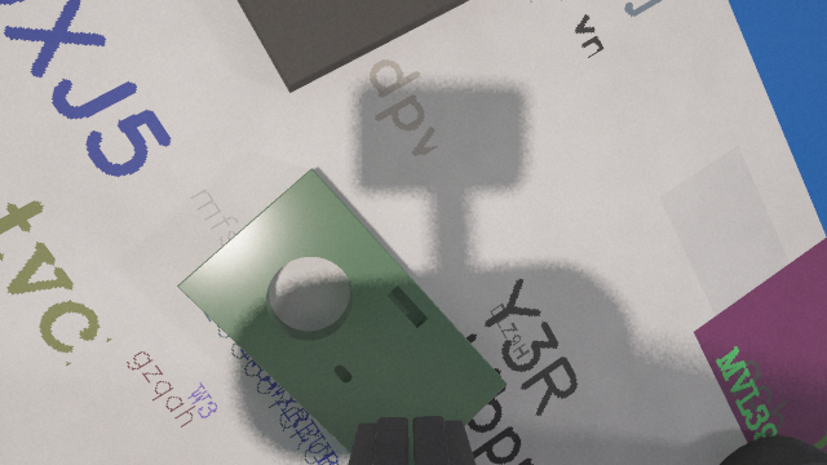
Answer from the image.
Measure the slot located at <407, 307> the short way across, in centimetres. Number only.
0.6
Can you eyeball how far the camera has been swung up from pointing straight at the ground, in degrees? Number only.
13
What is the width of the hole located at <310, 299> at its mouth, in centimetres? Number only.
3.1
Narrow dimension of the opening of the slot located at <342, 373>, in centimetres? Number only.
0.4
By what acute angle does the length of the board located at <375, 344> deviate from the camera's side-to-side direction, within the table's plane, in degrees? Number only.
48
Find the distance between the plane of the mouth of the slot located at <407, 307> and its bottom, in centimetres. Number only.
0.4
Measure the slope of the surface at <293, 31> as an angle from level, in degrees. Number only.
0
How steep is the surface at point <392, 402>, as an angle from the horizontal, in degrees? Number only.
0
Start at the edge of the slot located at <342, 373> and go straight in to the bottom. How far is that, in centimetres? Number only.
0.3
